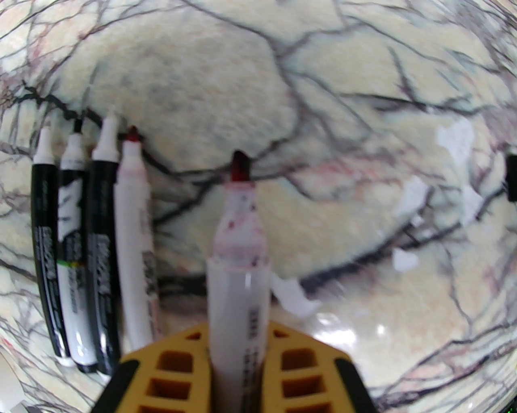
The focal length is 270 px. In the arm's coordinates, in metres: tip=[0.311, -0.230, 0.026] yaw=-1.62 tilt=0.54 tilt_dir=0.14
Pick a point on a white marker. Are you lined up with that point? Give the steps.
White marker: pixel (238, 290)
Spot straight below the gripper: (226, 306)
Gap right in the picture ~ 0.009 m
Gap up in the picture ~ 0.024 m
Picture right, in the arm's axes = (cos(yaw), sin(yaw)) = (cos(-1.62), sin(-1.62)) = (-0.049, -0.999)
Picture up, in the arm's axes = (-sin(yaw), cos(yaw)) = (0.999, -0.049)
Move = gap right * picture right + gap up * picture up = 0.009 * (-0.049, -0.999) + 0.024 * (0.999, -0.049) = (0.024, -0.010) m
Goal = tip + move = (0.311, -0.230) + (0.024, -0.010) = (0.335, -0.240) m
Distance to move = sqrt(0.024**2 + (-0.010)**2) = 0.026 m
Lined up (within 0.02 m)? 0.026 >= 0.02, so no
